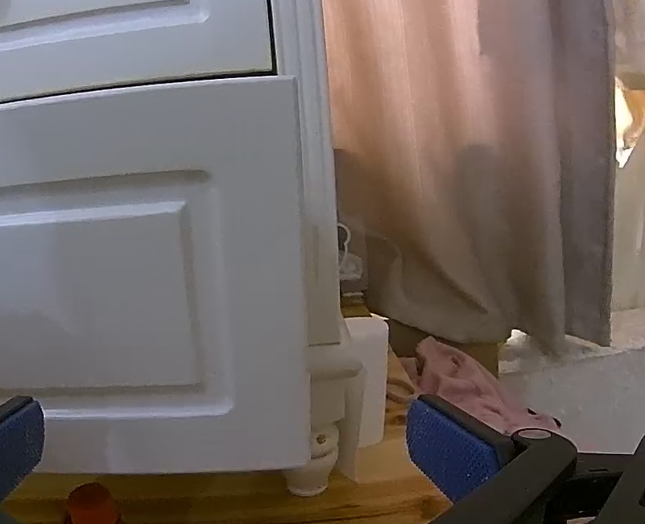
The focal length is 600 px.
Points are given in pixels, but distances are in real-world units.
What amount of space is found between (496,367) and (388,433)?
44.5 centimetres

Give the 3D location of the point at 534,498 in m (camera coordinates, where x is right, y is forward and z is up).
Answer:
(0.030, 0.074, -0.032)

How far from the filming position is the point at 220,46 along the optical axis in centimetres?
36.4

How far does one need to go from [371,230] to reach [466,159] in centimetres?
18.9

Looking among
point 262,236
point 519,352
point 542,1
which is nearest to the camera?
point 262,236

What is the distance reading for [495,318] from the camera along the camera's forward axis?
927mm

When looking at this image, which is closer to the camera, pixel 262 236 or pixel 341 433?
pixel 262 236

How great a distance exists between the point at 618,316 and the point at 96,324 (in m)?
1.099

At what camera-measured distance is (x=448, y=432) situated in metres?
0.114

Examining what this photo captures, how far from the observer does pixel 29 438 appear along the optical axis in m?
0.111

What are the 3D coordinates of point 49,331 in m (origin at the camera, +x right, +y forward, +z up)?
(-0.113, 0.229, -0.029)

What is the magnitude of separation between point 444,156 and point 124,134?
0.748m

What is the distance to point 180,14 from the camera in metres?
0.356

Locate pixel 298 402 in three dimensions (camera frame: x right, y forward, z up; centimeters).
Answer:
(-0.9, 24.7, -5.9)

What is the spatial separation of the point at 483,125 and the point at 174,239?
770mm

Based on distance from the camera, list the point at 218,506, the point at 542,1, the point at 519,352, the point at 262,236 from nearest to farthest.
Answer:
the point at 262,236 → the point at 218,506 → the point at 542,1 → the point at 519,352

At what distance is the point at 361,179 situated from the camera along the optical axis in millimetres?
888

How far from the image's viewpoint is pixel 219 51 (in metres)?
0.365

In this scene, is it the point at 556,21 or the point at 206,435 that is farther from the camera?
the point at 556,21

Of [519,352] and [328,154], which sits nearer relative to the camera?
[328,154]

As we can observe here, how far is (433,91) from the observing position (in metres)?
0.866

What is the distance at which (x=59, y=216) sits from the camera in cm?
20.5

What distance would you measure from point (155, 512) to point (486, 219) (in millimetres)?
671
